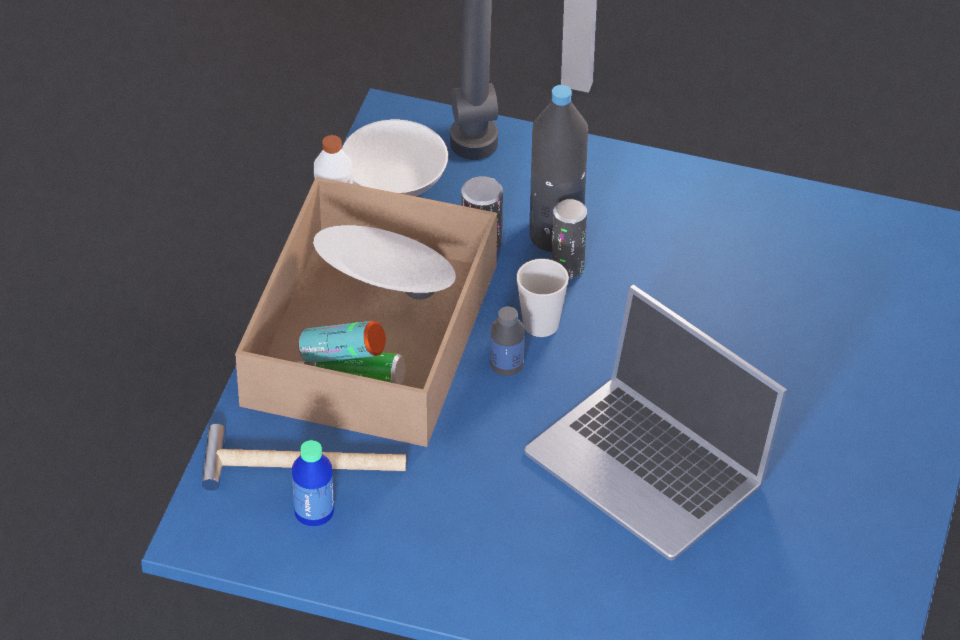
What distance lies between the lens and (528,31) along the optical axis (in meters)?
6.122

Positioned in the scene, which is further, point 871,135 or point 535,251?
point 871,135

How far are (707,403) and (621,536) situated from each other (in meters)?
0.245

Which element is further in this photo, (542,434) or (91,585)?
(91,585)

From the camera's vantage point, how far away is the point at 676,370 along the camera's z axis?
14.628ft

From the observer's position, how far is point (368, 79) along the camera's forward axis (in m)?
6.015

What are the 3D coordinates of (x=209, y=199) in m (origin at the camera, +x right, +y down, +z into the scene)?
(-0.528, -0.235, 5.771)

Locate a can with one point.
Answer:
(342,341)

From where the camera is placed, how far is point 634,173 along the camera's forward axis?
490.7 centimetres

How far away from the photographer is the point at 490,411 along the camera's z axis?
454.0cm

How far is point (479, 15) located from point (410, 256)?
0.400 metres

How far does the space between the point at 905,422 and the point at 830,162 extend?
1.408m

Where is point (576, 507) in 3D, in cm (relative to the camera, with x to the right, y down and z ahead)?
(14.4, 28.0, 441.0)

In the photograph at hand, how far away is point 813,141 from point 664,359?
60.68 inches

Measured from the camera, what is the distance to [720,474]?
444.0 cm

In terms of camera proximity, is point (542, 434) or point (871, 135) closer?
point (542, 434)

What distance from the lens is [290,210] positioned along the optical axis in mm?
5752

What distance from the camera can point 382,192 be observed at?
4.698 meters
